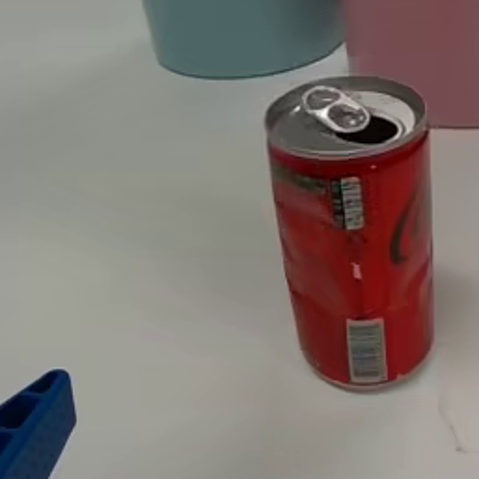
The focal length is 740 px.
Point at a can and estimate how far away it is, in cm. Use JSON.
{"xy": [351, 232], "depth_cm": 22.7}
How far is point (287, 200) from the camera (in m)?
0.233
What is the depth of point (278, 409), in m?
0.266
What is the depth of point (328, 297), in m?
0.246
